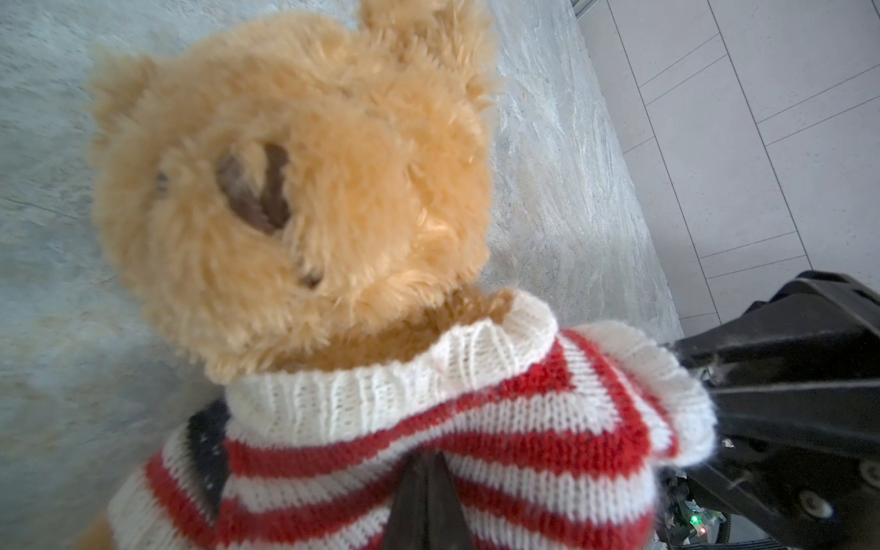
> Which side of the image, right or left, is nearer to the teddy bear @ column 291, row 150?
left
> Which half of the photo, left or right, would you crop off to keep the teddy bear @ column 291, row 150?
right
